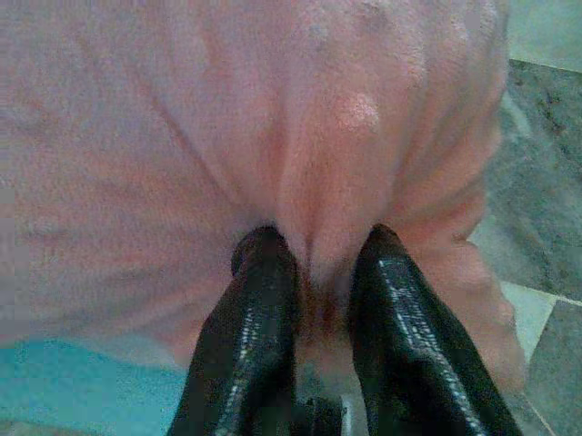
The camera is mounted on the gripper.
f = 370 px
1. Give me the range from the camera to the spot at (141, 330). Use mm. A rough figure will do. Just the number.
109
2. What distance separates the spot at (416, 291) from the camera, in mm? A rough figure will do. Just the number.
65
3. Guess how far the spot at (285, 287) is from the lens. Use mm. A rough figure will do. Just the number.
69
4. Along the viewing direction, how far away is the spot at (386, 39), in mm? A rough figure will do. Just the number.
76
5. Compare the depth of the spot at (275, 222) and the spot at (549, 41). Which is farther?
spot at (549, 41)
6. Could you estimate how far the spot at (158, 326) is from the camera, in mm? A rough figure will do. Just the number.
108
